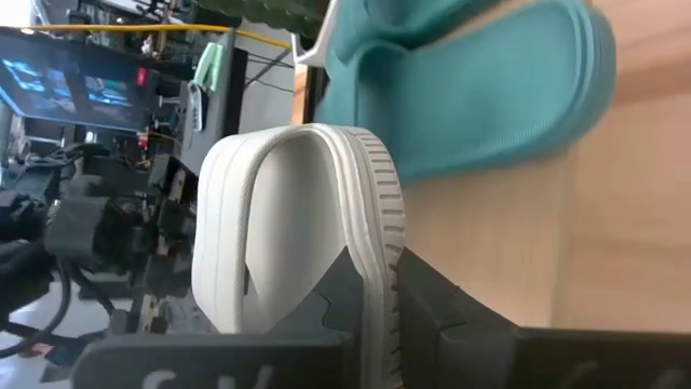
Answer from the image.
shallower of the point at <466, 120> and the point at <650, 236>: the point at <466, 120>
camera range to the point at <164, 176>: 14.4 inches
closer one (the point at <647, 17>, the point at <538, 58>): the point at <538, 58>
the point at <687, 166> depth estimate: 10.0 inches
